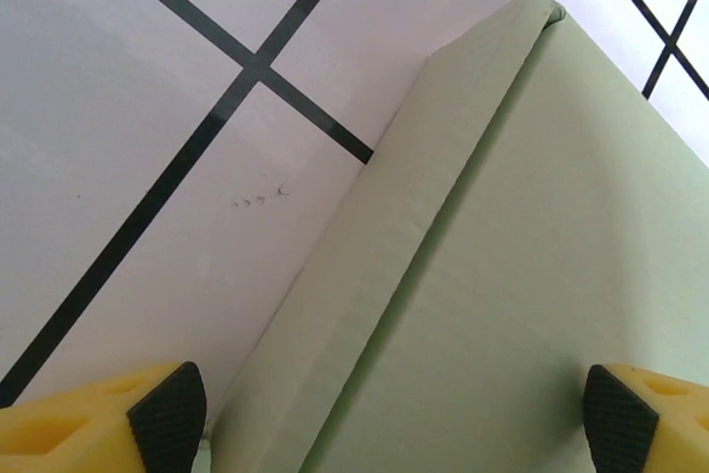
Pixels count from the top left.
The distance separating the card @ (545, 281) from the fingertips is 36 millimetres.
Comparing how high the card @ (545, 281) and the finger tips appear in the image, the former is higher.
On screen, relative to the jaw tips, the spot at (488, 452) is lower.
